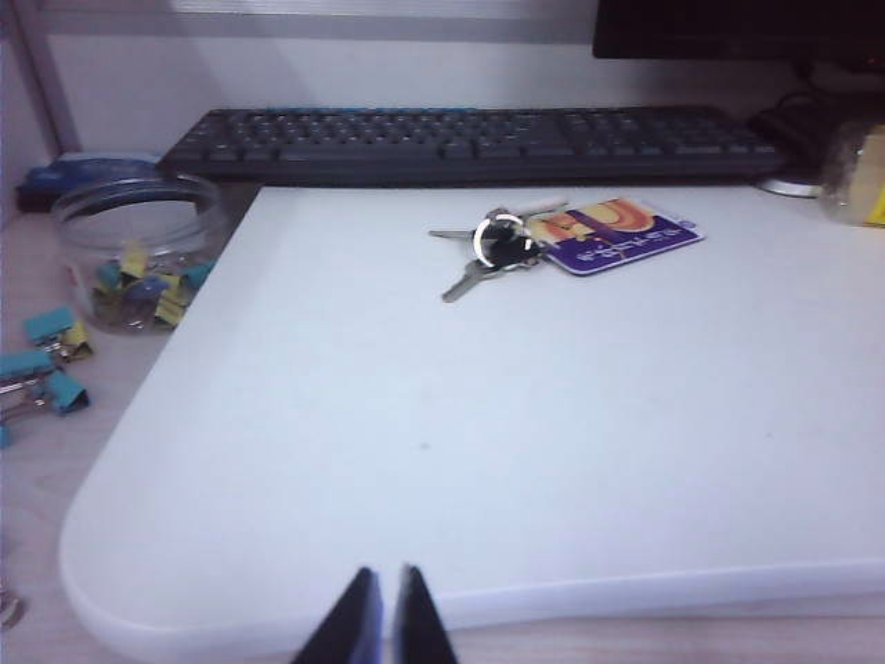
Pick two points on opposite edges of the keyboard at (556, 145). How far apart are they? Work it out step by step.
Actual span ≈ 43.3 cm
Edge pixels: (173, 147), (772, 145)
Span in pixels = √((772 − 173)² + (147 − 145)²) = 599 px
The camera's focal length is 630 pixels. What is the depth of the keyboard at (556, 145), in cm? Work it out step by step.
Depth = focal length × actual span / span in pixels = 630 × 43.3 / 599 = 45.5 cm
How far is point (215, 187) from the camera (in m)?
0.434
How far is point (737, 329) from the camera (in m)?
0.314
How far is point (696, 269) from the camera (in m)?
0.364
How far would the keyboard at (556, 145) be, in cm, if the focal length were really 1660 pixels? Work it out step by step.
Depth = focal length × actual span / span in pixels = 1660 × 43.3 / 599 = 120.0 cm
